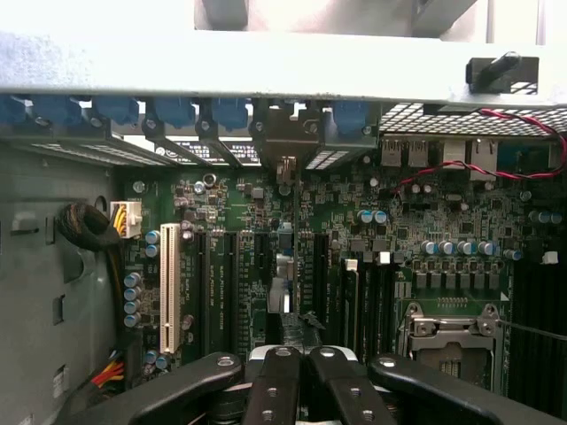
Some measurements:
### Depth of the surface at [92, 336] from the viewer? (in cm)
21 cm

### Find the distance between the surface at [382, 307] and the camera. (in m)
0.24 m

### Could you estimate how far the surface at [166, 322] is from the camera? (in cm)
23 cm

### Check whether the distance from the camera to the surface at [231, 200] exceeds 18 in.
No

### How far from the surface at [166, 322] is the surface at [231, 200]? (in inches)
4 in

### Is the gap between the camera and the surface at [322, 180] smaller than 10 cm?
No

